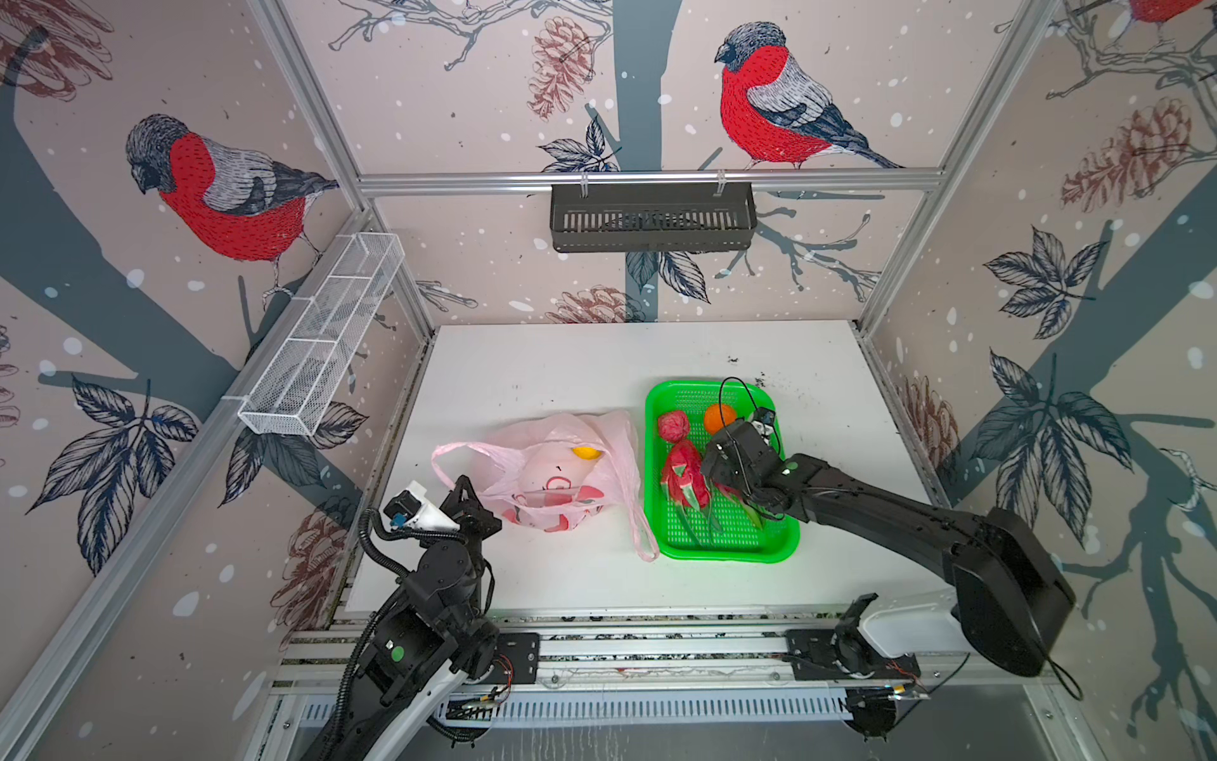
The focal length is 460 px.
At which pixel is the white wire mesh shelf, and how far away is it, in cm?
(317, 338), 79.5 cm
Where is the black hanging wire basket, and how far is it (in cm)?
(610, 217), 110.3 cm
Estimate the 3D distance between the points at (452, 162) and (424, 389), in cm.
53.4
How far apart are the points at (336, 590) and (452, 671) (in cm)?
39.4
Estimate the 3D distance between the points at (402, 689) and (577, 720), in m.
0.306
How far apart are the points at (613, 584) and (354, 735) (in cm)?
42.5
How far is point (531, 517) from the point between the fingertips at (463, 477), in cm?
12.9
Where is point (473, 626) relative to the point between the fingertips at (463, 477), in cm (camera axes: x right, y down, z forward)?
3.8, 19.5, -7.0
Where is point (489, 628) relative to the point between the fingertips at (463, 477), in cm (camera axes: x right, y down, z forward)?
5.9, 20.1, -6.3
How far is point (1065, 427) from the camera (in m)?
0.693
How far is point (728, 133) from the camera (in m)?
0.932
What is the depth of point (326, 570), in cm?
86.4
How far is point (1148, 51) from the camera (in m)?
0.583
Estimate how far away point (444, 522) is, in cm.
62.2
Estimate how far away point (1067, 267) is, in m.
0.688
